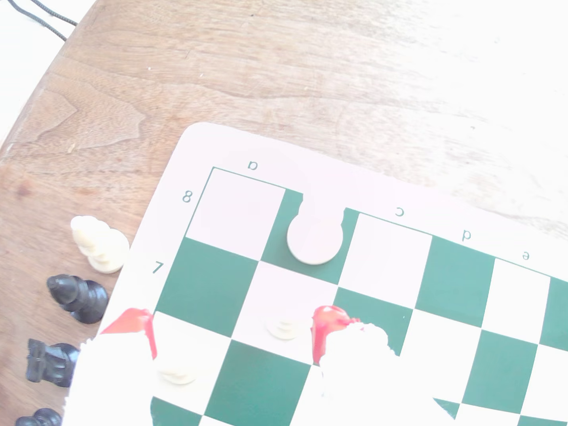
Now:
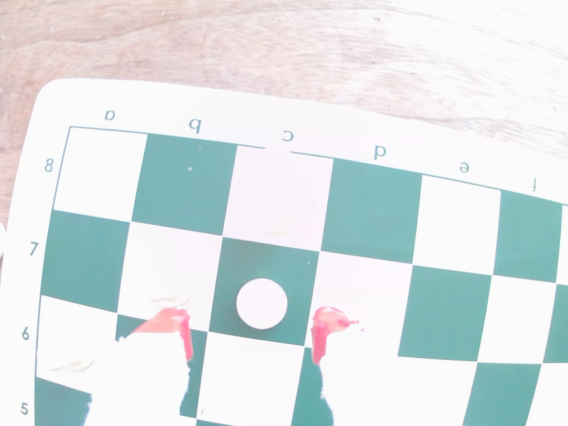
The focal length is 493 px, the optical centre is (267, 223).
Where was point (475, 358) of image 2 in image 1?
[519, 411]
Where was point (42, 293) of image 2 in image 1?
[158, 309]
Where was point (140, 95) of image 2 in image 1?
[280, 155]
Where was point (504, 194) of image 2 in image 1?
[553, 280]
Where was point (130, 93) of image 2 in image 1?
[271, 151]
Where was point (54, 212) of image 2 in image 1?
[186, 239]
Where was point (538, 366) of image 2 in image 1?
[564, 423]
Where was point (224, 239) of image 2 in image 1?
[339, 288]
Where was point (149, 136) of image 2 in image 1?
[287, 191]
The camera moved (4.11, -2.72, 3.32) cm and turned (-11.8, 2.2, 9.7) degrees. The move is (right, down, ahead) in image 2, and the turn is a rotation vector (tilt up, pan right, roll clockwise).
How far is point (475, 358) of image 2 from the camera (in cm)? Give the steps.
Same point in image 1: (519, 411)
Lens distortion: too large to triangulate
Depth ≈ 18.1 cm
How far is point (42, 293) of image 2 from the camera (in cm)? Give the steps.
Same point in image 1: (158, 309)
Lens distortion: too large to triangulate
Depth ≈ 18.6 cm
